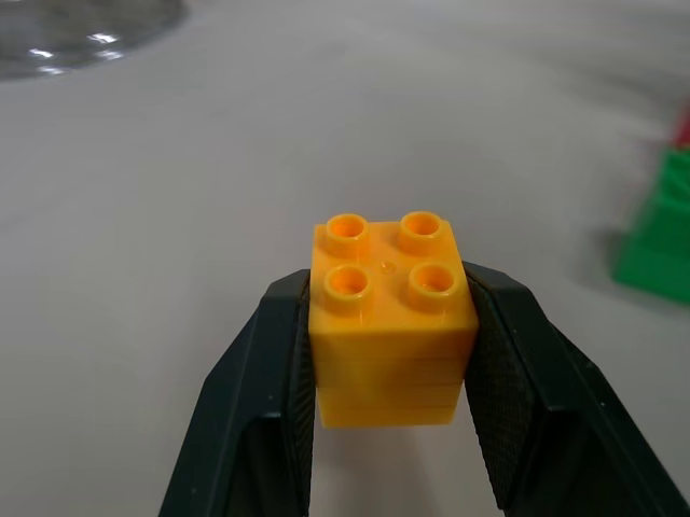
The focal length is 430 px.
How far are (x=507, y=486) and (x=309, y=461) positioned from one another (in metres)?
0.033

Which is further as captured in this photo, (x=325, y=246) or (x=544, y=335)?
(x=325, y=246)

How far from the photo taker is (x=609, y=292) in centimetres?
15.5

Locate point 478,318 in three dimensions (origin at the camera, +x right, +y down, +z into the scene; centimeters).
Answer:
(2.4, 1.0, 7.6)

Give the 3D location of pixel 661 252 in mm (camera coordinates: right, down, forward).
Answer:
(110, -3, 146)

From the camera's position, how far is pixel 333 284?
0.080 metres

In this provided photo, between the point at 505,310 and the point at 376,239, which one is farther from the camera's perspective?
the point at 376,239

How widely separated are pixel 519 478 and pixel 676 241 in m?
0.120

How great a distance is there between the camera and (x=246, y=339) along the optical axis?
2.70 inches

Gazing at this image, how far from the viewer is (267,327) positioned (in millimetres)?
69

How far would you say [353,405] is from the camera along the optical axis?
91 millimetres

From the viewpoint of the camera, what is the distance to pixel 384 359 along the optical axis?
8.0 cm

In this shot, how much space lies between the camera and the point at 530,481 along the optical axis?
63 mm

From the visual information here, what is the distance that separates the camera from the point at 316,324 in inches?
3.02

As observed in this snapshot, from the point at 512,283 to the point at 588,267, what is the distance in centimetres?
10.7

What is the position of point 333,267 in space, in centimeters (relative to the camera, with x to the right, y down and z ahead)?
(-0.2, 0.1, 8.1)

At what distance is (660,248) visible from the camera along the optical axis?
14.5 cm

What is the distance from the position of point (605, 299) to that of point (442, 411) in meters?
0.096

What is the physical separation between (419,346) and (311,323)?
20 millimetres

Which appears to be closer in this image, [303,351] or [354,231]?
[303,351]

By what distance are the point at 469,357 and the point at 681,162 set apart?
0.427ft
